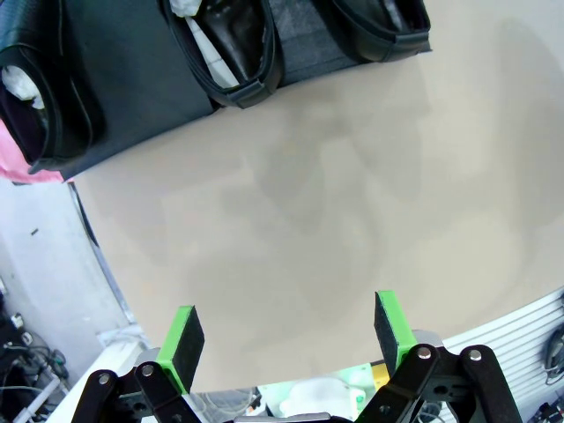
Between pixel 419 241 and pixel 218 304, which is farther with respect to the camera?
pixel 218 304

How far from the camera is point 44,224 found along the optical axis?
1449 millimetres

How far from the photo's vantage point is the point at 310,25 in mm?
254

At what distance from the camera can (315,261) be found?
39.1cm

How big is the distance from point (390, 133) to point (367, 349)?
29.6cm

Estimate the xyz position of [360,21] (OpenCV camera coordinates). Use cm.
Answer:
(5.0, -13.0, 18.2)

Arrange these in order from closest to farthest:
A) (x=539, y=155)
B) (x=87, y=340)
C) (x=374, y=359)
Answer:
(x=539, y=155) < (x=374, y=359) < (x=87, y=340)

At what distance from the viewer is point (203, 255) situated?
40.0cm

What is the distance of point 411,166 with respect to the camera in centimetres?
35.0

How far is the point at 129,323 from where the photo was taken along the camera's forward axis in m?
1.55

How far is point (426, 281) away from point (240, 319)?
256 millimetres

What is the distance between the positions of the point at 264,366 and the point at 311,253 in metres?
0.20

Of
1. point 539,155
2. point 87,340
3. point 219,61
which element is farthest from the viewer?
point 87,340

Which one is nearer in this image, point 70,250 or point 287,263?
point 287,263

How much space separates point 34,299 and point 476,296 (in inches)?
91.84

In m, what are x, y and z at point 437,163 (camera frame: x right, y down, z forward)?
(0.180, -0.063, 0.346)

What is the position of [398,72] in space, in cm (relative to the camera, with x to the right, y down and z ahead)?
(12.8, -16.3, 32.1)

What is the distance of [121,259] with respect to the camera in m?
0.41

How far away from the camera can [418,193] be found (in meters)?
0.36

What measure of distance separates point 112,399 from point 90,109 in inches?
11.77

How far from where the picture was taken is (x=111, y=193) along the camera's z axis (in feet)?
1.27

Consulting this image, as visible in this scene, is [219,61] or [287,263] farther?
[287,263]

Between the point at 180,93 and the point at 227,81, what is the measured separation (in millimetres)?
66
